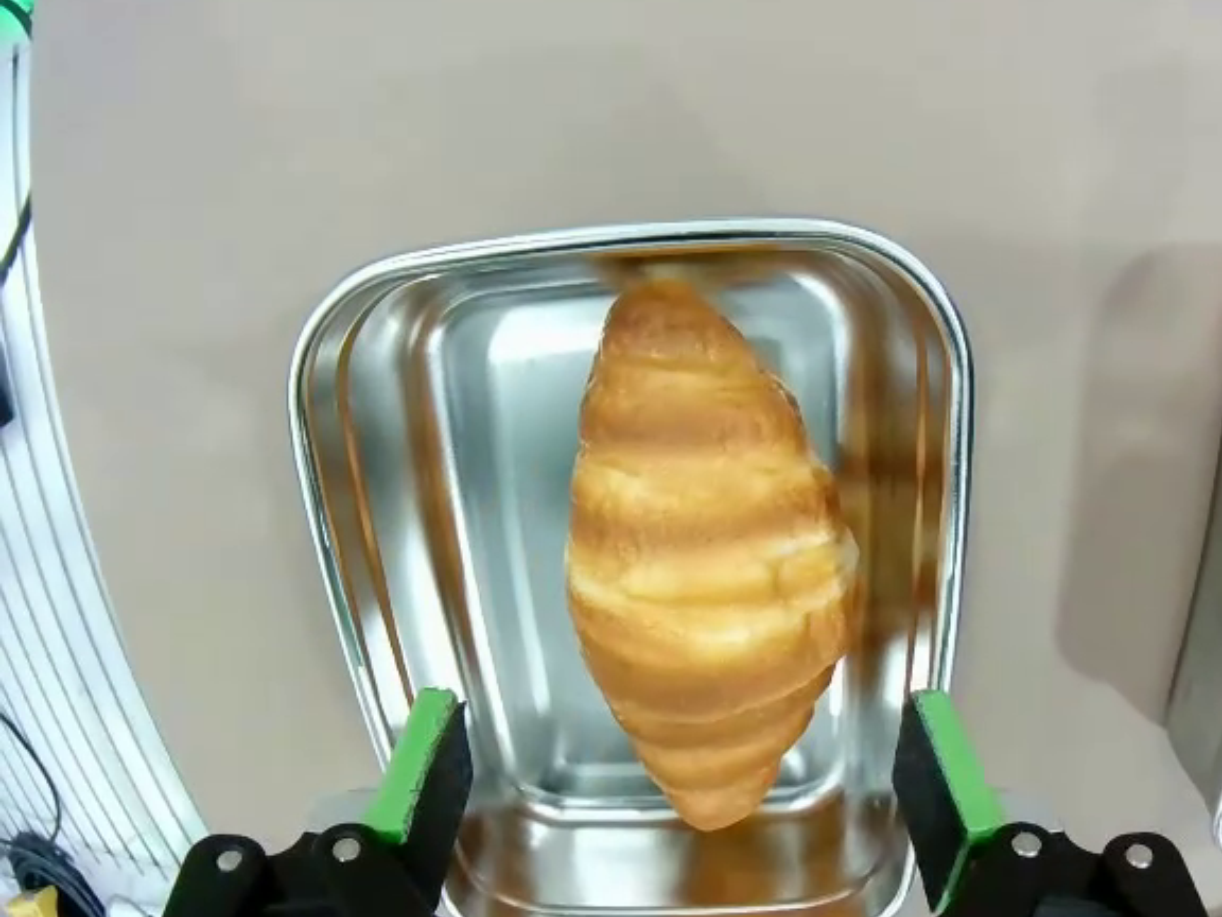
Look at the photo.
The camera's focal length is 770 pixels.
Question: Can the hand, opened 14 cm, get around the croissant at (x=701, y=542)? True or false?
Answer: true

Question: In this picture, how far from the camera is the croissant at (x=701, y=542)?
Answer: Approximately 15.6 cm.

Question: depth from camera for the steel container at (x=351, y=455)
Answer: The steel container at (x=351, y=455) sits about 15.0 cm away.

